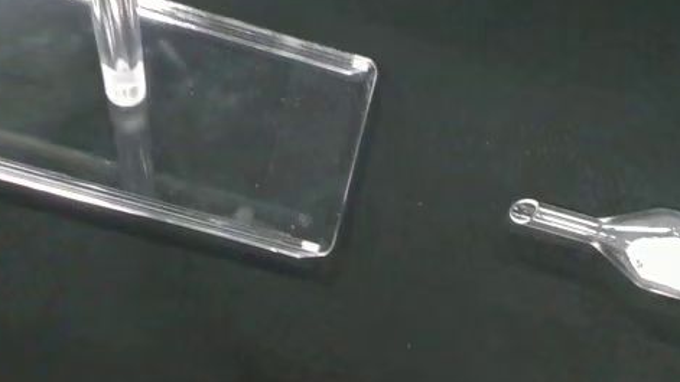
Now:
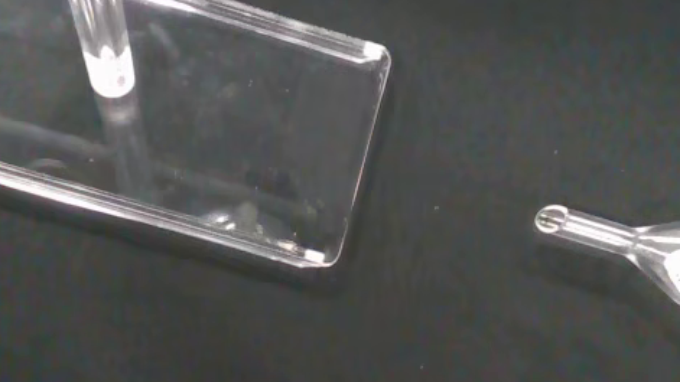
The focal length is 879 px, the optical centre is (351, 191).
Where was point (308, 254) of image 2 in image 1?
[304, 245]
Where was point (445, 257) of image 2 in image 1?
[428, 247]
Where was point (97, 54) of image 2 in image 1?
[114, 66]
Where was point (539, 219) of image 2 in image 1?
[512, 212]
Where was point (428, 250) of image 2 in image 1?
[413, 241]
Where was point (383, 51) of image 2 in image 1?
[370, 63]
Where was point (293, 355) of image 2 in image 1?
[293, 335]
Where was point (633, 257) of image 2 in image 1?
[597, 245]
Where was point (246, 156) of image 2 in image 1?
[247, 158]
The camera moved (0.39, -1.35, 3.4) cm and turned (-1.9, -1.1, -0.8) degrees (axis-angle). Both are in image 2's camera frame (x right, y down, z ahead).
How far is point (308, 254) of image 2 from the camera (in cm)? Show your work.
In image 1: (304, 245)
Lens distortion: small
Without the rotation = (304, 245) rotated by (1.9, 1.1, 0.8) degrees = (320, 215)
Parallax in y = 215 − 254 = -39 px
Pixels from centre = 215 − 191 = 24 px
Depth = (focal length × move down − pixels from centre × move ahead) / parallax = (879 × (-1.35) − 24 × 3.4) / (-39) = (-1186.65 − 81.6) / (-39) = -1268.25 / (-39) = 32.5 cm
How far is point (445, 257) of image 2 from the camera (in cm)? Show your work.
In image 1: (428, 247)
Lens distortion: small
Without the rotation = (428, 247) rotated by (1.9, 1.1, 0.8) degrees = (444, 219)
Parallax in y = 219 − 257 = -38 px
Pixels from centre = 219 − 191 = 28 px
Depth = (focal length × move down − pixels from centre × move ahead) / parallax = (879 × (-1.35) − 28 × 3.4) / (-38) = (-1186.65 − 95.2) / (-38) = -1281.85 / (-38) = 33.7 cm
